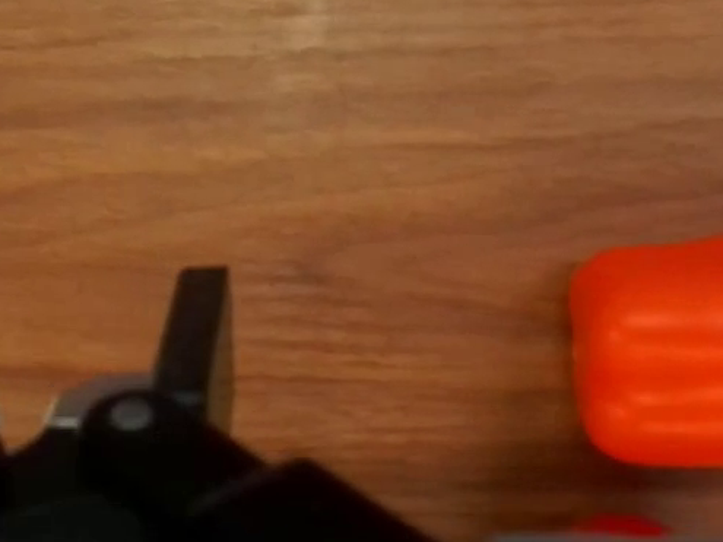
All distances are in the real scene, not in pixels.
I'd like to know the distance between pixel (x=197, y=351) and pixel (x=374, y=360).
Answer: 0.100 m.
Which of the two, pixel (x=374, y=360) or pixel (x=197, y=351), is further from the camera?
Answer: Pixel (x=374, y=360).
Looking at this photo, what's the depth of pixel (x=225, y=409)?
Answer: 0.143 m.
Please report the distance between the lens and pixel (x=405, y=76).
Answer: 0.222 m.
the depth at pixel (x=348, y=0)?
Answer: 0.221 m.
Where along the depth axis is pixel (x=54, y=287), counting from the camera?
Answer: 0.225 m.
